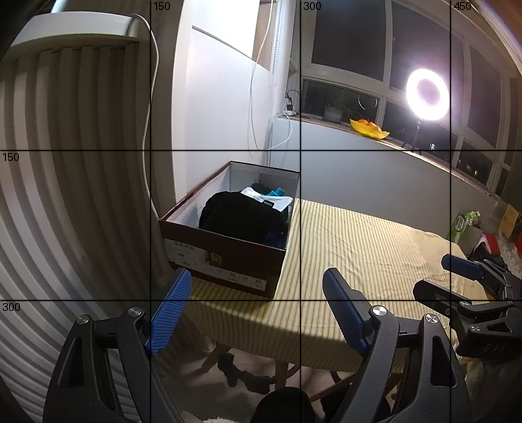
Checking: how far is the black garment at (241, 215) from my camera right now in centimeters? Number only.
32.6
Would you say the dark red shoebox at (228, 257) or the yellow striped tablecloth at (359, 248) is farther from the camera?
yellow striped tablecloth
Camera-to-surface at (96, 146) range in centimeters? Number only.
20.9
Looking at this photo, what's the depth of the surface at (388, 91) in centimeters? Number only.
106.0
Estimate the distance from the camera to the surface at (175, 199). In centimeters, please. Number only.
29.5
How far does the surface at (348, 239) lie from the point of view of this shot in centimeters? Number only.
43.2
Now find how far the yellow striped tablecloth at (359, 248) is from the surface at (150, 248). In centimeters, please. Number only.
46.6
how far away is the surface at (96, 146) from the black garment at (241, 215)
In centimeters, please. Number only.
26.1
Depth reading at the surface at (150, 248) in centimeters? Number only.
39.6
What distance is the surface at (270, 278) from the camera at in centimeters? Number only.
25.9
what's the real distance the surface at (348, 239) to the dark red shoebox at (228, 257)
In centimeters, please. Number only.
30.2
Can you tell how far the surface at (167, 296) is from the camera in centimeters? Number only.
8.2
